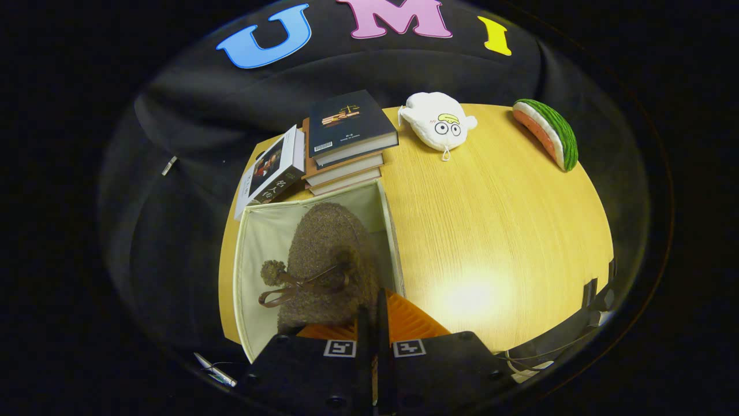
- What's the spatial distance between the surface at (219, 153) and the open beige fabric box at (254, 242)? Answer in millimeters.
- 732 mm
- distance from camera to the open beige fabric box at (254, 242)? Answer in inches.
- 8.7 in
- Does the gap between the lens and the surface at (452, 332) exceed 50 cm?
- no
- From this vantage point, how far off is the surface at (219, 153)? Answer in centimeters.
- 58.3 cm
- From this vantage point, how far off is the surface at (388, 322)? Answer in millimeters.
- 93 mm
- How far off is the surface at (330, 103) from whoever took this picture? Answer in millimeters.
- 413 mm
